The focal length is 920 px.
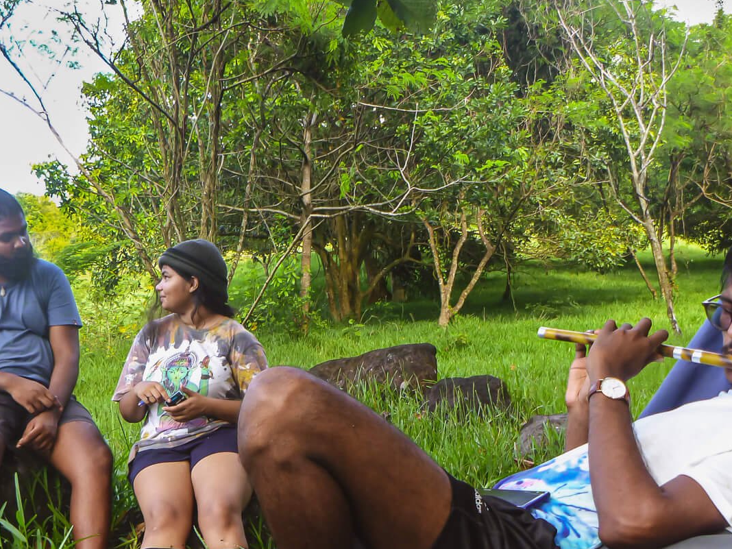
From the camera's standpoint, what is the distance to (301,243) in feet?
38.2

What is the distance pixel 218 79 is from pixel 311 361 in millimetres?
3892

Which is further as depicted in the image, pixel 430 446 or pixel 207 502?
pixel 430 446

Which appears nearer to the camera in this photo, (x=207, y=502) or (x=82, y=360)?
(x=207, y=502)

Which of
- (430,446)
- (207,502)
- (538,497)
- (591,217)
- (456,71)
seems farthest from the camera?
(591,217)

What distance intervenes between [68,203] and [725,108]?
9972mm

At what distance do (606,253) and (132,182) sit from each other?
876 centimetres

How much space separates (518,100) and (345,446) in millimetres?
12009

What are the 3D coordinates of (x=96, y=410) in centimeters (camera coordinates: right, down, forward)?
(-189, 96, 628)

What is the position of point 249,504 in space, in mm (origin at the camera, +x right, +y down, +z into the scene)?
(-458, 903, 3564)

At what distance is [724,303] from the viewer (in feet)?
6.94

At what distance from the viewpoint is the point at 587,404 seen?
2301 mm

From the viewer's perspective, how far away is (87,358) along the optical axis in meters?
10.3

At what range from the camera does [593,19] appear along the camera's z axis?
1402 centimetres

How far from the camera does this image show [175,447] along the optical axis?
3411 millimetres

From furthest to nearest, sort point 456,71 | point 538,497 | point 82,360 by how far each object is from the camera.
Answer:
point 456,71
point 82,360
point 538,497

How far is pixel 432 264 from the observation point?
15.4m

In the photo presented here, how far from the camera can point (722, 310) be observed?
2.14m

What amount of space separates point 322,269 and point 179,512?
12494 mm

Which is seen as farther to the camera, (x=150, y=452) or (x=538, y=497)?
(x=150, y=452)

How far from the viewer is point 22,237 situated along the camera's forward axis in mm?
3902

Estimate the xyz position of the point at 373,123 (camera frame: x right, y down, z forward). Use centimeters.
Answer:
(8, -184, 1141)

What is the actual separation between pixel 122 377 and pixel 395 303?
1240cm
